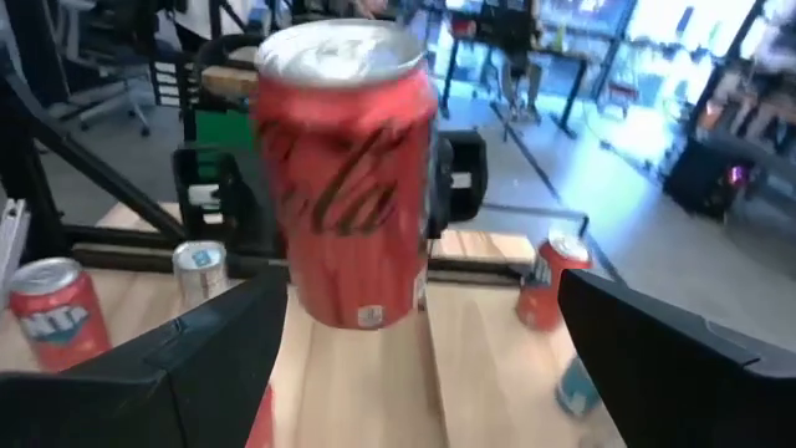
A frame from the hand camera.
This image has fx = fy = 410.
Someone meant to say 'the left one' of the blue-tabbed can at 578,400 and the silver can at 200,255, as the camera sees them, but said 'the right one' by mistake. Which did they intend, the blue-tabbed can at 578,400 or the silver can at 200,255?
The silver can

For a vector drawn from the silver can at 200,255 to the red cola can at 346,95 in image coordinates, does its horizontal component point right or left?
Right

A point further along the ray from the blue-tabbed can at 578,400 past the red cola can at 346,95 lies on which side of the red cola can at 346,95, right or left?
Left

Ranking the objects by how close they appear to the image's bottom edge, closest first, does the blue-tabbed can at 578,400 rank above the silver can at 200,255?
Yes

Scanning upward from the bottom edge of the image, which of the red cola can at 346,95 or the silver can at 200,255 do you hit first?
The silver can

